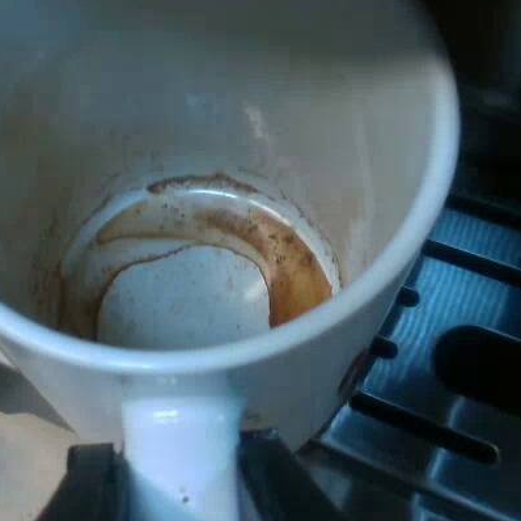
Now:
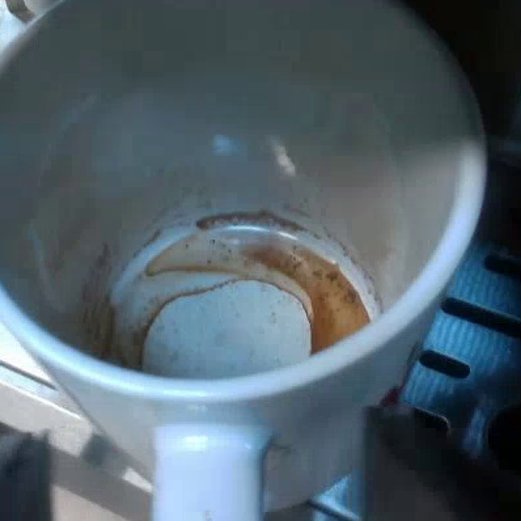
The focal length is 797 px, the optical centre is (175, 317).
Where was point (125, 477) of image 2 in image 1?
hidden
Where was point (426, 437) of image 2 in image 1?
on the gripper
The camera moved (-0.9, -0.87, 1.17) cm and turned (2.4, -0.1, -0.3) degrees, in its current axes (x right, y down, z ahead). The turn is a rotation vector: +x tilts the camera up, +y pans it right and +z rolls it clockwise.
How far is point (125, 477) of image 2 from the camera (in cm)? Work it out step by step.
Same point in image 1: hidden, so can't triangulate
Depth by eye ≈ 20.6 cm
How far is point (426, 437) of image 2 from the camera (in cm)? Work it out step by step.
Same point in image 1: it moves with the camera, so can't triangulate
Depth by eye ≈ 11.2 cm
